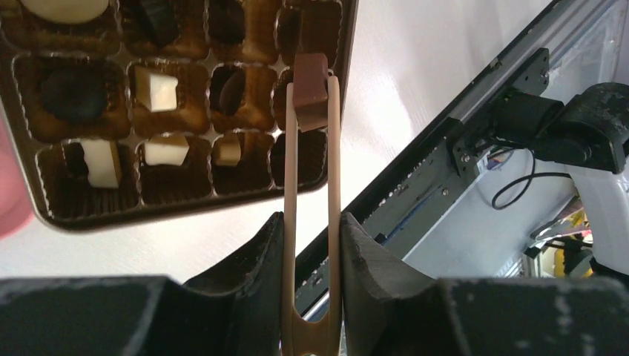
<question>Which one is closer to the lens, the surface at (237, 51) or the surface at (276, 208), in this image?</question>
<answer>surface at (237, 51)</answer>
<question>Which one is closer to the lens, the square tin seen at (185, 211) or the surface at (451, 267), in this image?</question>
<answer>square tin seen at (185, 211)</answer>
<question>Which one is closer to the lens, the surface at (392, 204) or the surface at (310, 70), in this image?</question>
<answer>surface at (310, 70)</answer>
<question>Which one is closer to the lens, the surface at (176, 176) or the surface at (176, 254), in this image?</question>
<answer>surface at (176, 176)</answer>
<question>I'd like to know the distance between the surface at (451, 267) and the square tin seen at (185, 211). Use cm.</question>
<answer>50.1</answer>
<question>Compute the norm of the vector from the surface at (310, 70) to the surface at (392, 204). Use cm.</question>
<answer>28.5</answer>
